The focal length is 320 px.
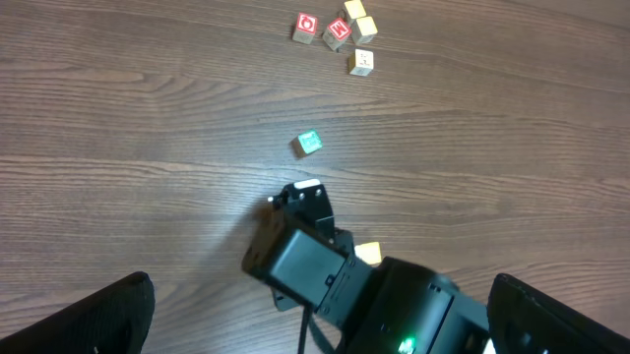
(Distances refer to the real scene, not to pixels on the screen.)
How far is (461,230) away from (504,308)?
1.714ft

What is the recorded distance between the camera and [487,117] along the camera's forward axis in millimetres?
607

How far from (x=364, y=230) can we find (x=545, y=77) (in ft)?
1.750

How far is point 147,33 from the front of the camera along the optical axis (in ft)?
1.460

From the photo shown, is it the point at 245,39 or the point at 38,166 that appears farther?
the point at 245,39

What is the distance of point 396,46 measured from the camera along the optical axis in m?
0.567

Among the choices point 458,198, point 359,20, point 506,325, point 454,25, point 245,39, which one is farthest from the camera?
point 454,25

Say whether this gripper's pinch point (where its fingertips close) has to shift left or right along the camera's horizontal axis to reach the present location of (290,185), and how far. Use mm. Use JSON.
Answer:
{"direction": "left", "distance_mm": 27}

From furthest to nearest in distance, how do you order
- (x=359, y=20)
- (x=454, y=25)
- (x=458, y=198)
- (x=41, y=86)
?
(x=454, y=25)
(x=458, y=198)
(x=359, y=20)
(x=41, y=86)

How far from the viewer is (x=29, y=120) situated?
0.389 metres

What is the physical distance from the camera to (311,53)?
1.691ft

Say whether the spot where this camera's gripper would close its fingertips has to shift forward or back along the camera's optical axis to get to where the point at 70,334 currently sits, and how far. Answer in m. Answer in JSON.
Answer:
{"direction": "back", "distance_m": 0.033}

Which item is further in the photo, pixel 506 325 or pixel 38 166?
pixel 38 166

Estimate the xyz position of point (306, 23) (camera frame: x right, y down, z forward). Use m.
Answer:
(-0.015, -0.236, 0.485)

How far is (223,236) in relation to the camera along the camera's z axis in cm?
43.8

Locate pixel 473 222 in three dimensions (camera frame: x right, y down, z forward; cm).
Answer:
(27.9, 8.0, 56.3)

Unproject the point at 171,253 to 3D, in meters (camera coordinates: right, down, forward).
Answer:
(-0.188, 0.099, 0.415)

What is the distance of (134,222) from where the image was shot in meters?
0.407

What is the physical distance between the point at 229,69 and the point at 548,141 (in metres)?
0.632

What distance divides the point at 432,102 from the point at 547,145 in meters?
0.279

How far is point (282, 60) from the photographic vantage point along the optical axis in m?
0.499

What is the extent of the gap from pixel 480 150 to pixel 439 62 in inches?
7.14

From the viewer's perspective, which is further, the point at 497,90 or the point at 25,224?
the point at 497,90

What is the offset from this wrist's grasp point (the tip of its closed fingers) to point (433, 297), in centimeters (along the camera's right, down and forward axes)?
(7.3, 4.0, 9.9)

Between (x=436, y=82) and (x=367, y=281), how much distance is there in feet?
1.522

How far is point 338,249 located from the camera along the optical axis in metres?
0.232

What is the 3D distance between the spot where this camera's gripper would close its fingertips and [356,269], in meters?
0.147
